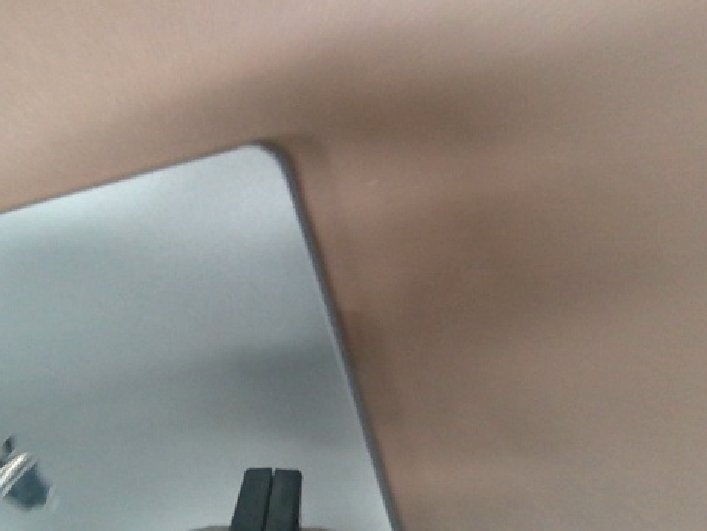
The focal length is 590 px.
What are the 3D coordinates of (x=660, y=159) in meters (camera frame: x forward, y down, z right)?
(0.167, -0.029, 0.083)

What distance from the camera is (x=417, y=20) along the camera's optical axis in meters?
0.162

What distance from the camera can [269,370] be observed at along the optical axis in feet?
0.660

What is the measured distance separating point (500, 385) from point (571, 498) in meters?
0.054

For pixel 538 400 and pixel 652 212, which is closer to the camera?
pixel 652 212

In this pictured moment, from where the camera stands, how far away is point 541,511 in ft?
0.710

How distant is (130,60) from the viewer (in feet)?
0.578

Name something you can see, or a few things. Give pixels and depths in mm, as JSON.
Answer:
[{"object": "lid", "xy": [129, 382], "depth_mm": 213}]

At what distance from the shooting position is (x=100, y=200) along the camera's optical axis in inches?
7.32

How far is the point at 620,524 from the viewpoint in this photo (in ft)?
0.701

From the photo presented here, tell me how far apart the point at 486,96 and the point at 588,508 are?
0.491ft

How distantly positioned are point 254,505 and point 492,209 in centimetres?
10.6

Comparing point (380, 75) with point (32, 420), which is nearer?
point (380, 75)

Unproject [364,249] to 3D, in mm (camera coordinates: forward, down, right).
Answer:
(188, -5, 3)

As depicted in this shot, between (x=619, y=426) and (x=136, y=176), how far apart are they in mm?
177

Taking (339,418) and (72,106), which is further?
(339,418)

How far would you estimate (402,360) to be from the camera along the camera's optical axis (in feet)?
0.661

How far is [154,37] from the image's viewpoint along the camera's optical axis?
17.3 cm
